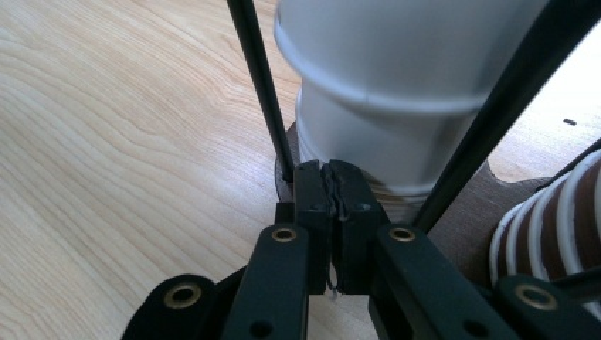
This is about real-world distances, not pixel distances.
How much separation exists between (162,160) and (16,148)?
0.340 ft

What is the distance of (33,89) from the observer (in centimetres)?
22.7

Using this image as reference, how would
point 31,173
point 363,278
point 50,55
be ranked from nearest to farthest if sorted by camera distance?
point 363,278, point 31,173, point 50,55

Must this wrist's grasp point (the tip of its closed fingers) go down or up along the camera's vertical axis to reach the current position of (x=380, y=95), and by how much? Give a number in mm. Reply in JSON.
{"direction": "up", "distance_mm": 22}

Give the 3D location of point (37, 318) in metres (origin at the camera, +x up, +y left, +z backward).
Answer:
(-0.070, 0.123, -0.144)

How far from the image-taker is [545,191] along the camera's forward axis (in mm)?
111

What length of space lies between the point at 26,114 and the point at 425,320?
27.7 cm

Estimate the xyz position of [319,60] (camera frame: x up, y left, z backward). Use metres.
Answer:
(0.026, -0.005, -0.074)

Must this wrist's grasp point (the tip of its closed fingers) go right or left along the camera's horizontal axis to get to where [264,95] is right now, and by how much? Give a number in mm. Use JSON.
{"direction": "left", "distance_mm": 21}

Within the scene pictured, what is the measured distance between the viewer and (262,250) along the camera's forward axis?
6.4 cm

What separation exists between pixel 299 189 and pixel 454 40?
0.165 feet

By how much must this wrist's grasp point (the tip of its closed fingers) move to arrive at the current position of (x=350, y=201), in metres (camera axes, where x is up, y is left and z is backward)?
(-0.001, -0.004, 0.036)

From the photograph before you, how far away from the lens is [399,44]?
0.066m

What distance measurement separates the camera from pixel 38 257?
0.523 feet

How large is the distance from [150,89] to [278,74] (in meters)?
0.091

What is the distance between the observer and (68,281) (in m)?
0.152

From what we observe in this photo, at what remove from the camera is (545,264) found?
0.293ft

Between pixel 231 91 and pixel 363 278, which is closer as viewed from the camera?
pixel 363 278

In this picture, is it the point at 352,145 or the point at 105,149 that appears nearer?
the point at 352,145

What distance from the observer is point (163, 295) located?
0.056 metres

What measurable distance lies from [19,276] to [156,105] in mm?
120

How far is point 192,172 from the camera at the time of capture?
179 mm

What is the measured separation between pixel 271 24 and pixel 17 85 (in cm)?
19.8

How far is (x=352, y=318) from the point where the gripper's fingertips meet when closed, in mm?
63

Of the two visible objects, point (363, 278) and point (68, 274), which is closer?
point (363, 278)

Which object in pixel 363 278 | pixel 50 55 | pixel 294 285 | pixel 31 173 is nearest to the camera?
pixel 294 285

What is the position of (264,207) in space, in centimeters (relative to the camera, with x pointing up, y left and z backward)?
(-2.0, 1.9, -16.4)
